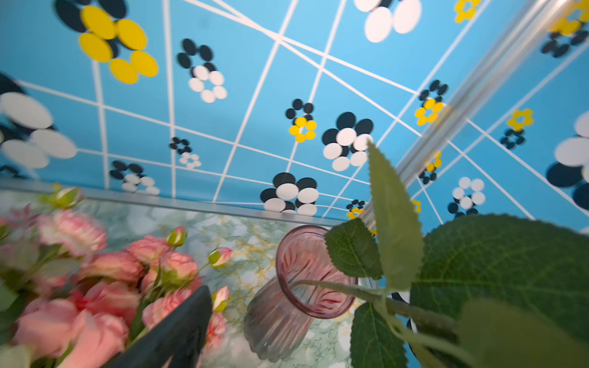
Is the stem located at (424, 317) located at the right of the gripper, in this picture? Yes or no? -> Yes.
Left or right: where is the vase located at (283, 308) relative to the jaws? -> Left.
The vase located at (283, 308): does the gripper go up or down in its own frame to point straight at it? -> Down.
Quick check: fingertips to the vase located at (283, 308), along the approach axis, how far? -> Approx. 0.100 meters.
